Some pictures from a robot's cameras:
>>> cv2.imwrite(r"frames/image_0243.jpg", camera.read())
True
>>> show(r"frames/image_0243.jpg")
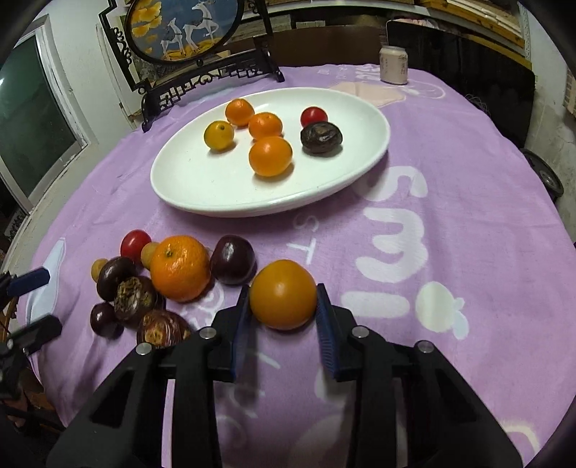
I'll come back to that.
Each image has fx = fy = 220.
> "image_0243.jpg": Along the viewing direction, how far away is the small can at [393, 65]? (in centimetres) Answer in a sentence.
That's 32.0 centimetres.
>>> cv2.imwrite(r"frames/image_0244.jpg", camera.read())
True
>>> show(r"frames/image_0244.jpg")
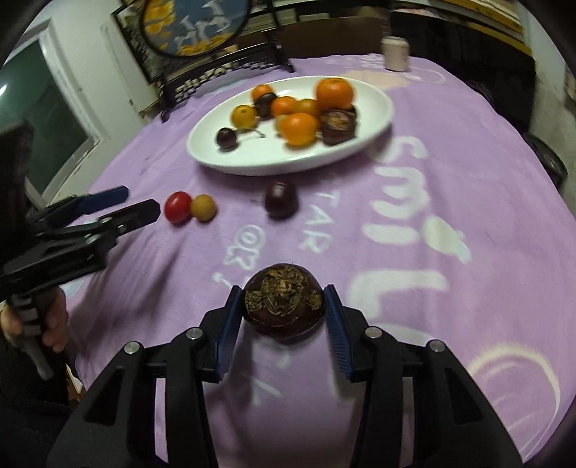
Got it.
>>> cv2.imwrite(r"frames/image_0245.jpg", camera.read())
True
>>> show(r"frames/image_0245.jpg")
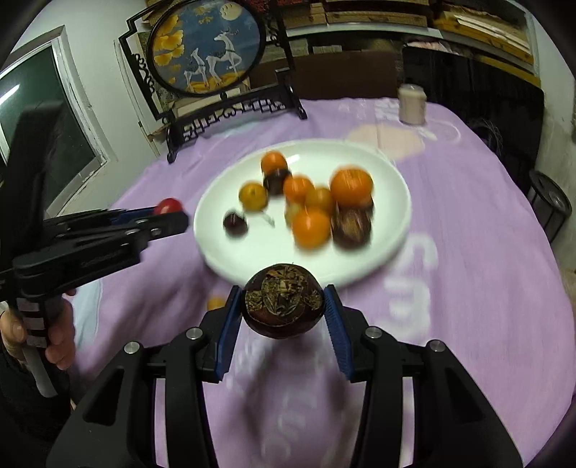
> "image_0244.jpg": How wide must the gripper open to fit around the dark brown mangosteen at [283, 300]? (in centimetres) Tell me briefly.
4.1 centimetres or so.
